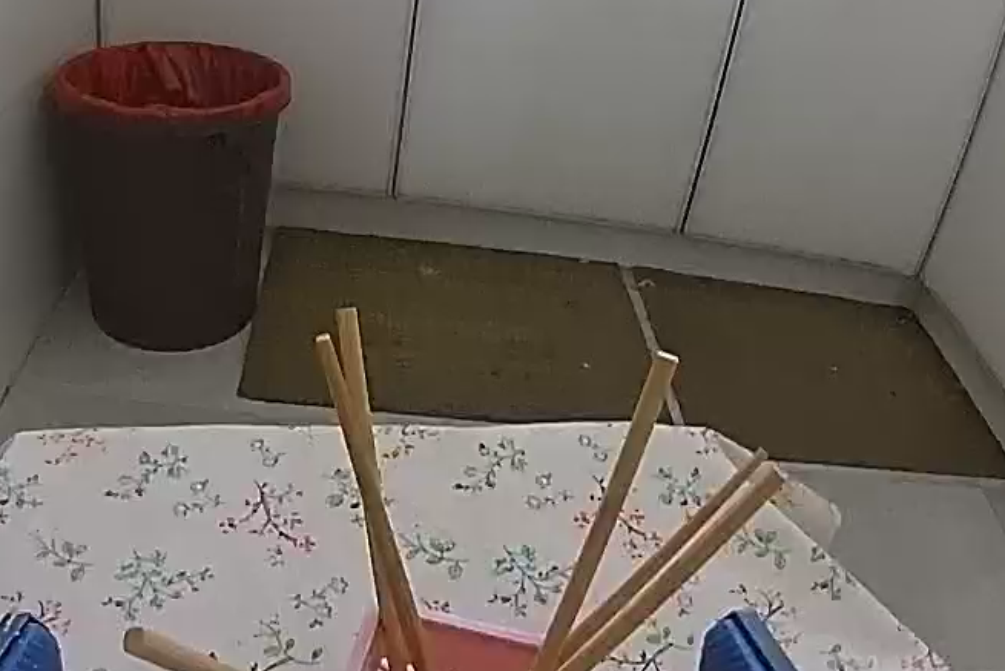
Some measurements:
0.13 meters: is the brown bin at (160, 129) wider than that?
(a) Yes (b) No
a

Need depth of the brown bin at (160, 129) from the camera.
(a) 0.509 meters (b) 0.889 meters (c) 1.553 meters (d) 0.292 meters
b

